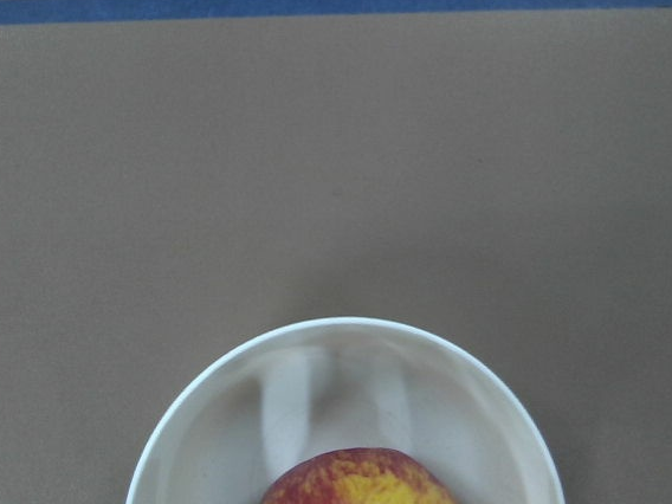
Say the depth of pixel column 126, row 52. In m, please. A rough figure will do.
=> The camera is 0.20m from pixel column 126, row 52.
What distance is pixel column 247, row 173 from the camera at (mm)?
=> I'd say 196mm.
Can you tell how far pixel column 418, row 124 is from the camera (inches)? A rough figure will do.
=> It's roughly 8in from the lens.
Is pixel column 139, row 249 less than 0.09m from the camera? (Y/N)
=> N
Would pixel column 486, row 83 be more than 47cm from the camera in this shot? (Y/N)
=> N
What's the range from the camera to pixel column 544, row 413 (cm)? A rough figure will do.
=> 20cm.
